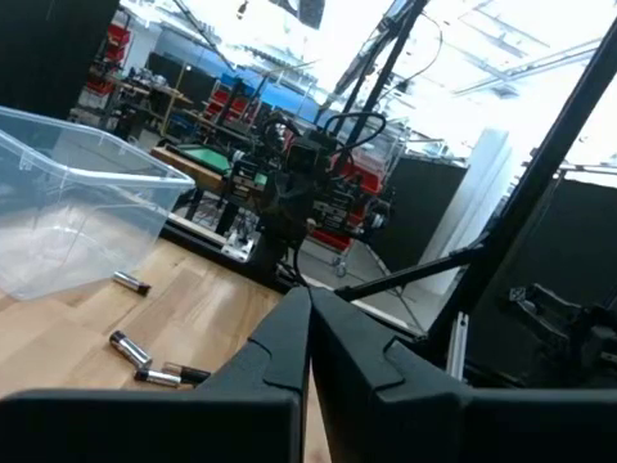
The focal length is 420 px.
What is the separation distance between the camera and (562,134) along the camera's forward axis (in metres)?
0.722

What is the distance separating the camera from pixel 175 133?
4994 millimetres

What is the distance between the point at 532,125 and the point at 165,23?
4.271 meters

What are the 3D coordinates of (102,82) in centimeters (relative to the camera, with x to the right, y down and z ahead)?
(-248.6, -179.0, 482.0)

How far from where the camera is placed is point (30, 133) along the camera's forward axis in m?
0.473

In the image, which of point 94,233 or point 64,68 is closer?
point 94,233

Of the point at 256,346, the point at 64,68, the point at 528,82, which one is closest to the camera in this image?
the point at 256,346

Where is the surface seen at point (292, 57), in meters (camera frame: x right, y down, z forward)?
(-0.199, -2.059, 4.930)

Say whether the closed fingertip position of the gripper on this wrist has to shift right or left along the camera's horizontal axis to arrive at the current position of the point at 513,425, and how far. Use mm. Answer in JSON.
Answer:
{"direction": "right", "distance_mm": 16}

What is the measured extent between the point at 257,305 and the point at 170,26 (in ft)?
17.122

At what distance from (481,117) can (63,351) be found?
16.831ft

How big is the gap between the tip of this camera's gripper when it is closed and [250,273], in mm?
682

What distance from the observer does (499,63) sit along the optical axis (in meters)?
4.665

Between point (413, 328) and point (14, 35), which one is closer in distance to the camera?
point (413, 328)

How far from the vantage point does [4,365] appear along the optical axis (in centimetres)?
31.3

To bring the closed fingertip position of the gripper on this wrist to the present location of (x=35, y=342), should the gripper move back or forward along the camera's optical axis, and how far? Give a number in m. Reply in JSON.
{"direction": "forward", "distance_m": 0.243}

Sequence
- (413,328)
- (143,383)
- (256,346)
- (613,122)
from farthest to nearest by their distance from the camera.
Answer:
(613,122) > (413,328) > (143,383) > (256,346)

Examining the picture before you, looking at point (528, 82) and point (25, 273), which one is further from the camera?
point (528, 82)

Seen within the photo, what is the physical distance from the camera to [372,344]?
7.4 cm

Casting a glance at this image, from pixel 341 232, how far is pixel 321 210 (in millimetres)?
43

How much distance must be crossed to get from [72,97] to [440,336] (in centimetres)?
328.1

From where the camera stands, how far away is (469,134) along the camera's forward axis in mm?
4895

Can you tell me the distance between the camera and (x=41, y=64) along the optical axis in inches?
104.17

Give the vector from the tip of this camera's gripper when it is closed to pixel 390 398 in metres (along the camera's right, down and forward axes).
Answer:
(0.010, 0.003, -0.053)

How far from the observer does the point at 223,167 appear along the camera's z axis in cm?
201.9

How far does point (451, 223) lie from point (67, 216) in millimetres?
4408

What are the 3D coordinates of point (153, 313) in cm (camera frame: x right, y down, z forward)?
(-19.0, 10.0, 49.5)
